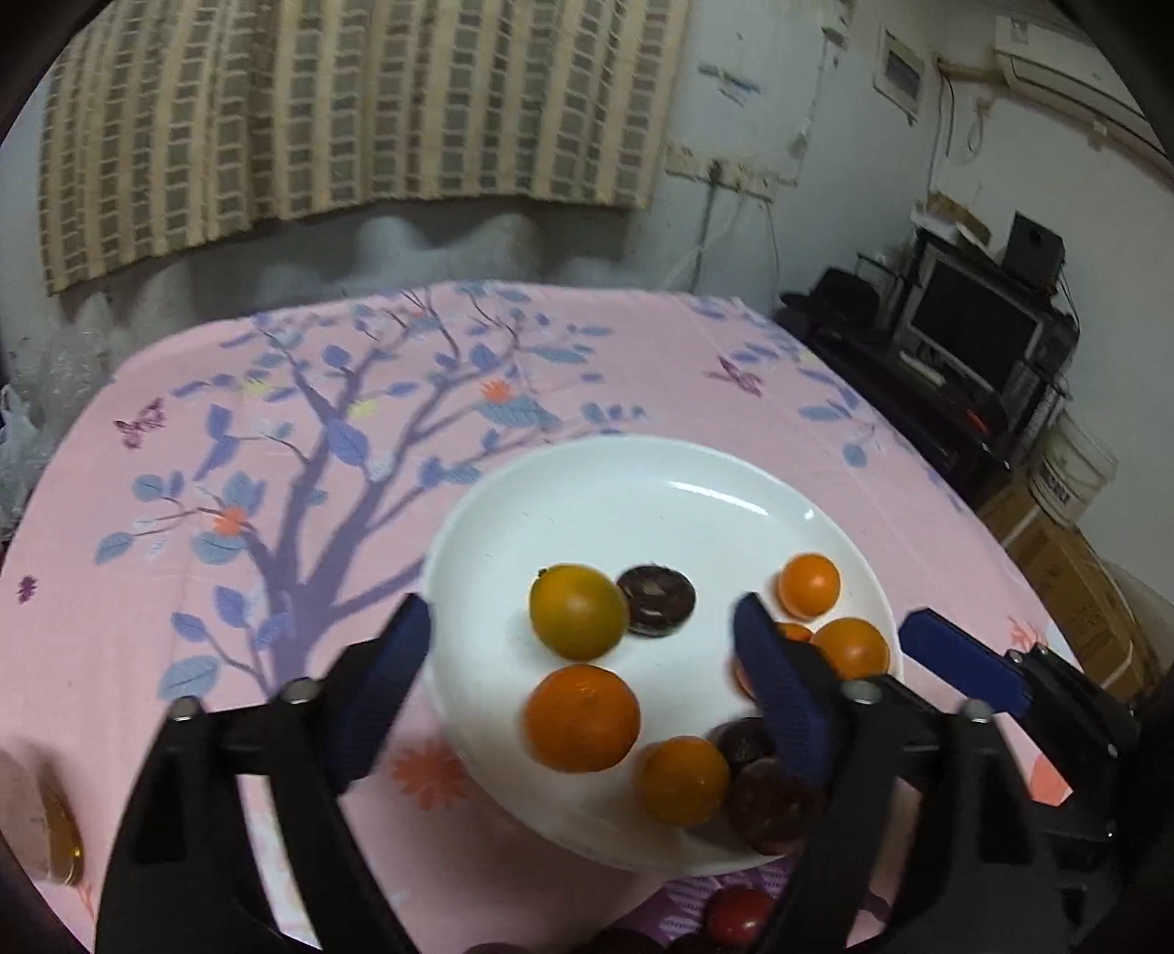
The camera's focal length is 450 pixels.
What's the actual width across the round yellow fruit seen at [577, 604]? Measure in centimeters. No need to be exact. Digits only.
4
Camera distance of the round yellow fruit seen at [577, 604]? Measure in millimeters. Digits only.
174
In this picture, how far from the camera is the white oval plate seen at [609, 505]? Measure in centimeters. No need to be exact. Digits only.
28
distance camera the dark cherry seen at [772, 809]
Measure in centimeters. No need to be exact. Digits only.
11
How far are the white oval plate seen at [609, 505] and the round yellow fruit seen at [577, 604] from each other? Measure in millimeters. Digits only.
113
